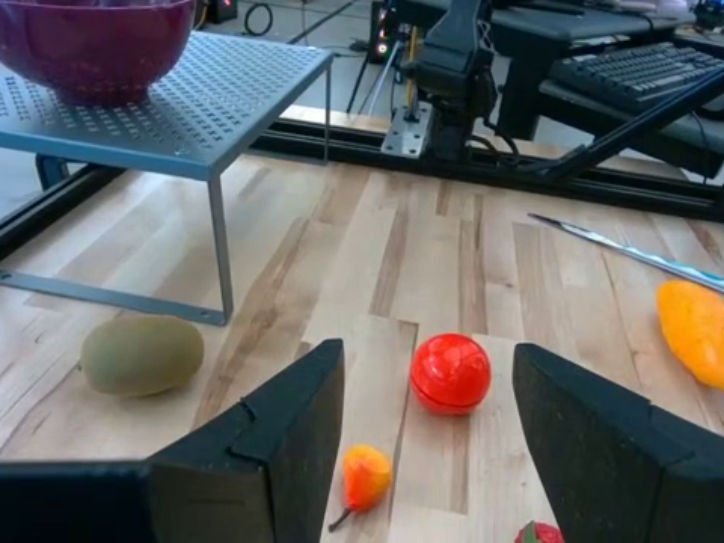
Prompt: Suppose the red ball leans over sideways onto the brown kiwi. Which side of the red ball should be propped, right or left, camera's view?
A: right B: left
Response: B

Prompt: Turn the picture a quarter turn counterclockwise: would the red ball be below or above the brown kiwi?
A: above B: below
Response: A

